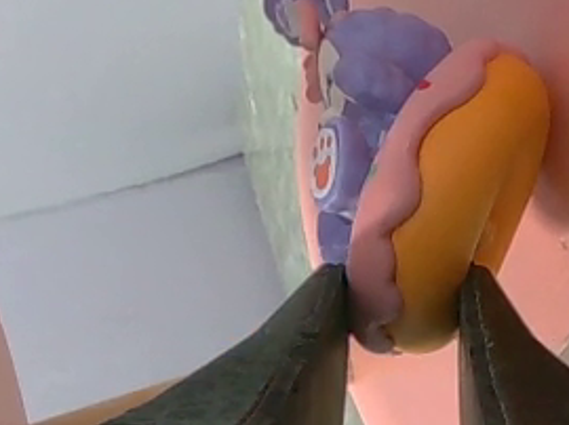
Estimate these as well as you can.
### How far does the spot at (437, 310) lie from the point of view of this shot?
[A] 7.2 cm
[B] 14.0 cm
B

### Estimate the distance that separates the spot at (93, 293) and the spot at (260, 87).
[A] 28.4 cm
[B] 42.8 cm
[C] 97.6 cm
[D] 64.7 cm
A

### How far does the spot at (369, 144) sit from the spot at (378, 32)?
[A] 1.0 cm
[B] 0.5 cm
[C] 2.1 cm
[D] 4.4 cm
C

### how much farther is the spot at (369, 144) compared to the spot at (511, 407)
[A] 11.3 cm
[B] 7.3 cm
B

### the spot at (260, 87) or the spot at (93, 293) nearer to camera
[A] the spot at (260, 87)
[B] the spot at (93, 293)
A

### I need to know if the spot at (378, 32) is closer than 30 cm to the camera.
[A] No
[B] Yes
B

